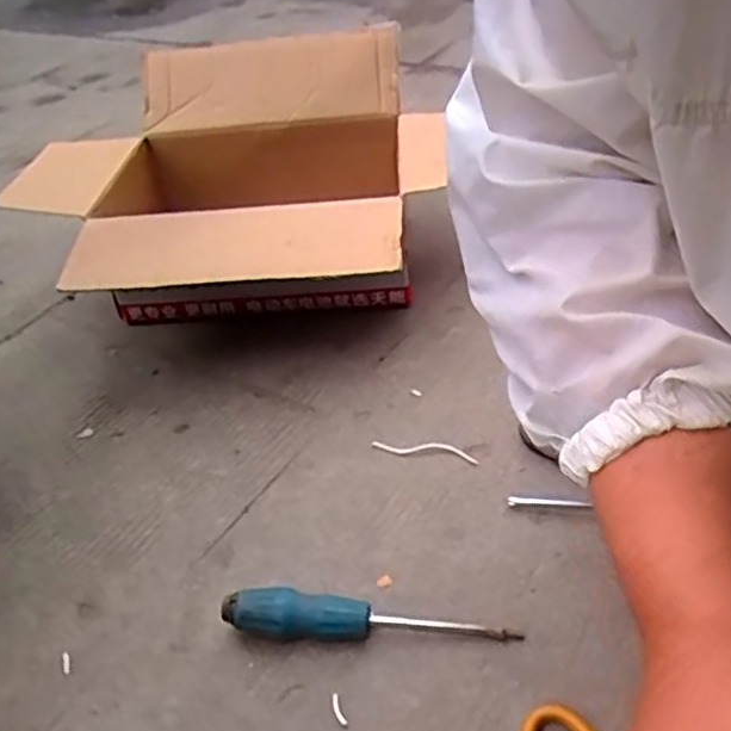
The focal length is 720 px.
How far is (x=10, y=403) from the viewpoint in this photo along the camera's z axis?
69.0 cm

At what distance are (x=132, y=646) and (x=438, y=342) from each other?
1.247ft

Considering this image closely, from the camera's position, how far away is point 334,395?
0.658 metres

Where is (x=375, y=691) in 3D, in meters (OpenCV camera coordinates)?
(0.006, 0.203, 0.446)

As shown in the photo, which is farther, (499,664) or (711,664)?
(499,664)

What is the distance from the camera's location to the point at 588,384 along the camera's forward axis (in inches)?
10.36

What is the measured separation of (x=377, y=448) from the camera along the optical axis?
0.601 metres

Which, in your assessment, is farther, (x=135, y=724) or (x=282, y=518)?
(x=282, y=518)

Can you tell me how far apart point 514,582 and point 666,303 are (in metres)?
0.285

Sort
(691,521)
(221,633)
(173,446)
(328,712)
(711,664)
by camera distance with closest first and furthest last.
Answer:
(711,664) < (691,521) < (328,712) < (221,633) < (173,446)

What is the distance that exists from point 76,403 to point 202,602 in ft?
0.894

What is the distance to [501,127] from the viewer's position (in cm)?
30.8

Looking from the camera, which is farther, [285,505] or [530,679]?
[285,505]

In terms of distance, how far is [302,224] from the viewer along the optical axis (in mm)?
661

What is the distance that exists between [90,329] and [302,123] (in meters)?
0.335

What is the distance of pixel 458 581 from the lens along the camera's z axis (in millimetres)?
502

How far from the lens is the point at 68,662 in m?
0.479

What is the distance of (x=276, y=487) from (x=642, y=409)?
382 millimetres

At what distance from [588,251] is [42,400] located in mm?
576

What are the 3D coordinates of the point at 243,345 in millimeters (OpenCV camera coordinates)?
(-123, -20, 728)

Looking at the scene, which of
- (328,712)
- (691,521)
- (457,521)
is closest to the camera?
(691,521)

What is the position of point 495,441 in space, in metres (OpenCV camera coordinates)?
(0.108, 0.064, 0.599)

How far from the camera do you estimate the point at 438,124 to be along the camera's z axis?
29.19 inches
